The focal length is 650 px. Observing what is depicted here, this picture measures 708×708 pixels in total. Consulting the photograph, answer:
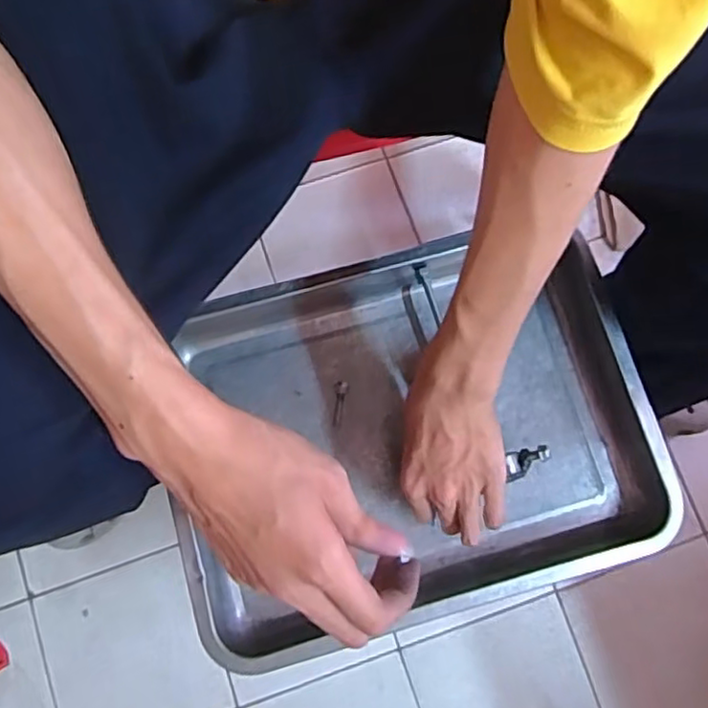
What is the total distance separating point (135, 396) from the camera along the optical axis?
29.8cm

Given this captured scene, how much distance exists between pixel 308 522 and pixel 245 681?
574 millimetres

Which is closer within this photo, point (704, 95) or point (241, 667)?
point (704, 95)

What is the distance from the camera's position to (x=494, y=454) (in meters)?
0.47

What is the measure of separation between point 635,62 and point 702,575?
752 mm

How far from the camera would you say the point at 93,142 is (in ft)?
1.13

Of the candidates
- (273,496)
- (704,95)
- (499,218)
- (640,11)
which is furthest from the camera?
(704,95)

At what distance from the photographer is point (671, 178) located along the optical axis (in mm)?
412

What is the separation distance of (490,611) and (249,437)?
0.59m

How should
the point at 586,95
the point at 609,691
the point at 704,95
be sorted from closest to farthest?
1. the point at 586,95
2. the point at 704,95
3. the point at 609,691

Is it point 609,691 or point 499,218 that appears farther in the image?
point 609,691

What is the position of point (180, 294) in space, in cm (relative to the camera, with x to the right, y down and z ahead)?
(-9.8, -3.4, 36.5)

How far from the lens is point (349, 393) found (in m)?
0.57

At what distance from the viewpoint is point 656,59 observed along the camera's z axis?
0.25 meters

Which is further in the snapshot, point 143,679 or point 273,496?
point 143,679

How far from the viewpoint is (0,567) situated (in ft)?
2.62

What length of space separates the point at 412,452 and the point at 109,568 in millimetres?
500

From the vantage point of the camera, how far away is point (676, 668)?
787 mm

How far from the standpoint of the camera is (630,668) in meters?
0.78

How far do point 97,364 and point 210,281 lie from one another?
0.10 m

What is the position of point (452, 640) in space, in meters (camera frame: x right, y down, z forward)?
(0.118, 0.345, 0.784)

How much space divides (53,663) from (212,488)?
0.63 metres

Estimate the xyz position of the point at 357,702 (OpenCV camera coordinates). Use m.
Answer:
(0.004, 0.413, 0.770)
